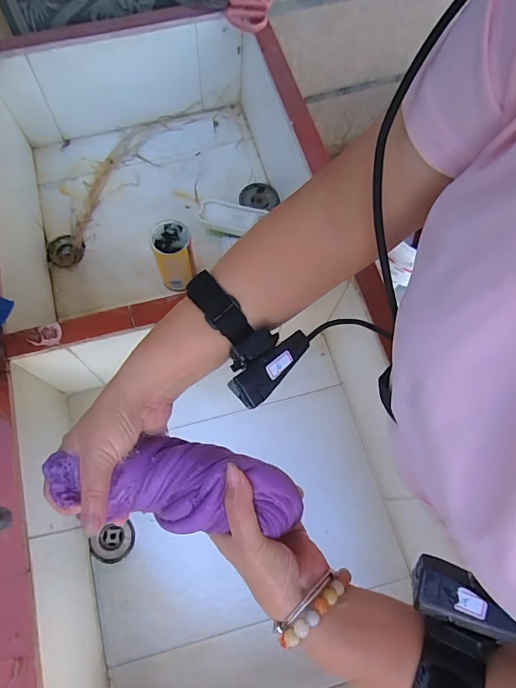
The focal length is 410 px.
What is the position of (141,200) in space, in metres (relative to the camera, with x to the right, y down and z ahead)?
(-0.235, -0.273, 0.789)

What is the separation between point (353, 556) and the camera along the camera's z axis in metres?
0.590

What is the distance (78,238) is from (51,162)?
0.175 m

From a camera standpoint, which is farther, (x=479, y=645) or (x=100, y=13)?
(x=100, y=13)

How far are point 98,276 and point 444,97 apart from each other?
0.626 metres

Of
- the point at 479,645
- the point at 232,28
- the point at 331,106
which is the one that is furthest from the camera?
the point at 331,106

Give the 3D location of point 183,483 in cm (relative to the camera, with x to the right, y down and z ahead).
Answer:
(-6.1, 10.9, 30.1)

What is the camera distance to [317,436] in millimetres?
666

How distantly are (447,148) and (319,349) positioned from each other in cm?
49.8

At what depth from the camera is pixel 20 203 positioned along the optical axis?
2.381 feet

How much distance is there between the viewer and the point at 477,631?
26.0 centimetres

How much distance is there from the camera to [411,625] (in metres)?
0.268

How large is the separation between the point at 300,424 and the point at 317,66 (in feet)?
2.804

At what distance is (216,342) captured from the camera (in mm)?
318

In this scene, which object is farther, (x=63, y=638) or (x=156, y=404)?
(x=63, y=638)

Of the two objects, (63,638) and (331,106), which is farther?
(331,106)

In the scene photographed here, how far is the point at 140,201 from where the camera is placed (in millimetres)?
787

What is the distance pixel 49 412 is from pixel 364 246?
1.757ft

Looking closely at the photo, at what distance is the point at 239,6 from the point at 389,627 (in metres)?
0.899

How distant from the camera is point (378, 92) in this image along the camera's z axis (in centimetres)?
115.6

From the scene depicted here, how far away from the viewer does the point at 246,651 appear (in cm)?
53.4

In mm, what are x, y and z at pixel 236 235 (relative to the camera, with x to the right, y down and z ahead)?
(-49, -191, 745)

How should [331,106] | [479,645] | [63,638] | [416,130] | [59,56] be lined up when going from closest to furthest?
[416,130]
[479,645]
[63,638]
[59,56]
[331,106]
